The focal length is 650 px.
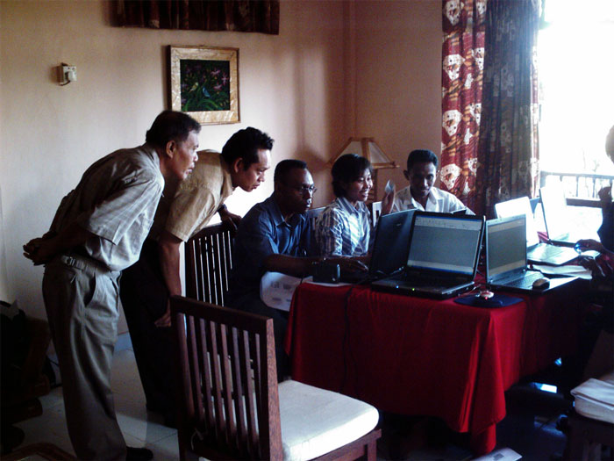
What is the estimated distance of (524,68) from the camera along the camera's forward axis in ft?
13.2

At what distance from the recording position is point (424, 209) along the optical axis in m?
3.43

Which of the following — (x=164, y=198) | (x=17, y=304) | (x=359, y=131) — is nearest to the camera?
(x=164, y=198)

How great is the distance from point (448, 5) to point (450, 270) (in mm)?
2498

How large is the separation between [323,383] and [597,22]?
2954 mm

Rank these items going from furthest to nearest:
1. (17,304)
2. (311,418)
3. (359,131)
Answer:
(359,131) > (17,304) > (311,418)

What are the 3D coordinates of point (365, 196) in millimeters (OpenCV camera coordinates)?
(277, -162, 3059)

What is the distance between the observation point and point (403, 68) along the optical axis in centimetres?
475

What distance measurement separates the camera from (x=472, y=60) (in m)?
4.28

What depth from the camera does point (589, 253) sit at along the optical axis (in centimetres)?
311

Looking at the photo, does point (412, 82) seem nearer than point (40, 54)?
No

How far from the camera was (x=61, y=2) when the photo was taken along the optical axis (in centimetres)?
338

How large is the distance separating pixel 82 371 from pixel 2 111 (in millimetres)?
1608

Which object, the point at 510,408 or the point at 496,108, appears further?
the point at 496,108

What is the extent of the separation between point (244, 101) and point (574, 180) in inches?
89.1

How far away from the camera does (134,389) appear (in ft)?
11.0

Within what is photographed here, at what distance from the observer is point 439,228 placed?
251 cm

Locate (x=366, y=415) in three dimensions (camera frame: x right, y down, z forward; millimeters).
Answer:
(172, 539, 1877)

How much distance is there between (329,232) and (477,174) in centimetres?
186

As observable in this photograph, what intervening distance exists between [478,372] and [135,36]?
2.73 m

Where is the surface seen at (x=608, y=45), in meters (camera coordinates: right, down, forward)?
(1.86, -1.14, 3.99)

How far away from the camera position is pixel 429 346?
220 centimetres

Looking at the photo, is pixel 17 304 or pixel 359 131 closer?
pixel 17 304
